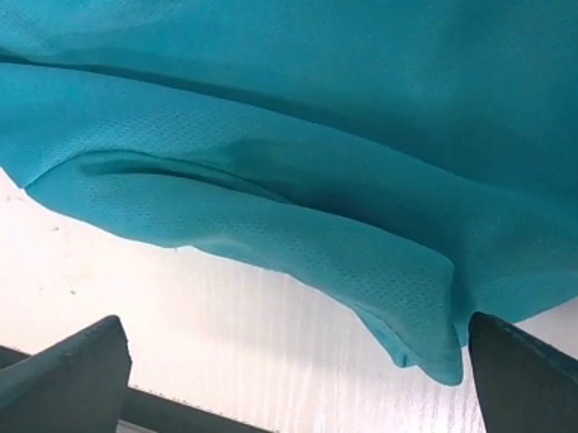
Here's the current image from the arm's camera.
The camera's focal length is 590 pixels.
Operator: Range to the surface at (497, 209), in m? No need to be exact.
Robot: roughly 0.16m
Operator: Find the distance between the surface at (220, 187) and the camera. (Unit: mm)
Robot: roughly 177mm
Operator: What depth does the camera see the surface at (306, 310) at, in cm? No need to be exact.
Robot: roughly 22cm
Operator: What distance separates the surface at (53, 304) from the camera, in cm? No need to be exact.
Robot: roughly 27cm
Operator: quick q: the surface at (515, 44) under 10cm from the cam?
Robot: nope
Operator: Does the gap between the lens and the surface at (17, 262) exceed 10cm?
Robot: yep
